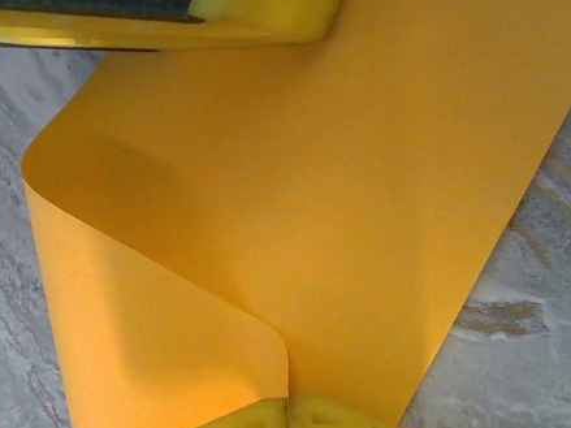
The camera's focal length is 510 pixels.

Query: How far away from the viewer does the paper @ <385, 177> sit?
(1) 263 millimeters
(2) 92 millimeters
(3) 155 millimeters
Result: (2) 92 millimeters
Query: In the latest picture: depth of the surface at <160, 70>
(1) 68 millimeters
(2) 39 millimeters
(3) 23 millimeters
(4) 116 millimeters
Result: (4) 116 millimeters
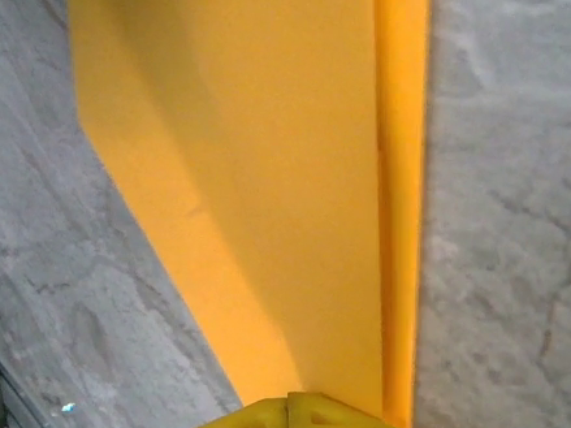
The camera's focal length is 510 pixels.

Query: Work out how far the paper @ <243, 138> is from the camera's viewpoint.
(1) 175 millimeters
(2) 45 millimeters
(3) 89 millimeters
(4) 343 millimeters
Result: (3) 89 millimeters
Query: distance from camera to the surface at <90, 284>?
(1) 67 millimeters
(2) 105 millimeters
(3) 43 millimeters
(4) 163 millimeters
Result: (4) 163 millimeters
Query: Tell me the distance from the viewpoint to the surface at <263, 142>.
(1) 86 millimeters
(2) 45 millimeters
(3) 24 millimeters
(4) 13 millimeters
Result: (1) 86 millimeters
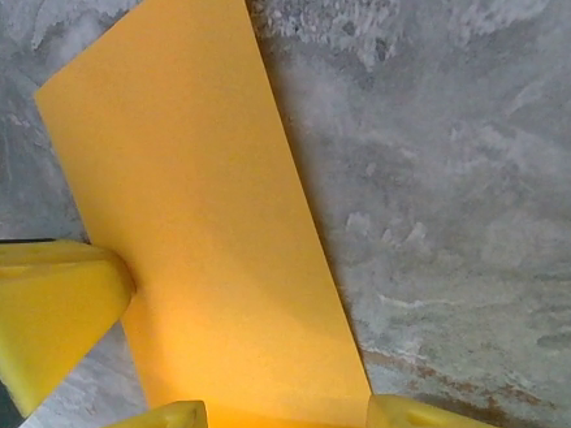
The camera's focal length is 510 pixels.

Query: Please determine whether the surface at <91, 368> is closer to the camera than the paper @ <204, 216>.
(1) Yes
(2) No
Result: (2) No
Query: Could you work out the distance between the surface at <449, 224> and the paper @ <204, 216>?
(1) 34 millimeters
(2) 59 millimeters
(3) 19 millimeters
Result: (2) 59 millimeters
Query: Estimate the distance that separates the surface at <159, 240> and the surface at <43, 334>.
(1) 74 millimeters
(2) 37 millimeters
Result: (2) 37 millimeters
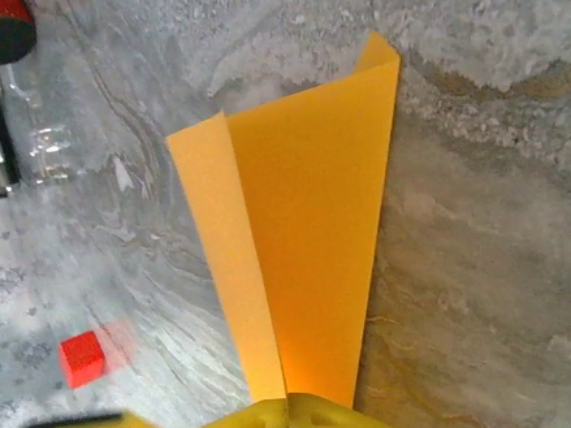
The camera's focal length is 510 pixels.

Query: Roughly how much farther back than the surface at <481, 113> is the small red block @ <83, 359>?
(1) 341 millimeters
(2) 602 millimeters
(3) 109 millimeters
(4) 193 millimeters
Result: (1) 341 millimeters
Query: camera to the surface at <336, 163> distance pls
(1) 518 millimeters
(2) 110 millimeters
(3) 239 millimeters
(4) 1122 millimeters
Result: (2) 110 millimeters
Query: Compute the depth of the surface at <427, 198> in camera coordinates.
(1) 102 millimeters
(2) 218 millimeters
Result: (1) 102 millimeters
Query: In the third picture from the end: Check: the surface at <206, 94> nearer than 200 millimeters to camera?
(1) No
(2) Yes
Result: (2) Yes
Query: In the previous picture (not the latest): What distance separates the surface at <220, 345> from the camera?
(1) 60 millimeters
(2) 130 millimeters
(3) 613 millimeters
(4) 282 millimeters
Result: (2) 130 millimeters
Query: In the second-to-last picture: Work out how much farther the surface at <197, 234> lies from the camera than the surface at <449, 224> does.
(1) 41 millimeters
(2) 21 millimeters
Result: (1) 41 millimeters
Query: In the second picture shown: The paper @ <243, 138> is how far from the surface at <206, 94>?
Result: 12 millimeters.
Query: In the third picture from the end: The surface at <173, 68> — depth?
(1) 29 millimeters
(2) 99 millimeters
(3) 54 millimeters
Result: (2) 99 millimeters
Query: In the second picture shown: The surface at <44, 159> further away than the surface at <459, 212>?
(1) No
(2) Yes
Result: (2) Yes
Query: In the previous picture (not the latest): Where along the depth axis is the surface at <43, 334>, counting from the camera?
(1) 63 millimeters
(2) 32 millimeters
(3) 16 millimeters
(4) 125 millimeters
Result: (4) 125 millimeters
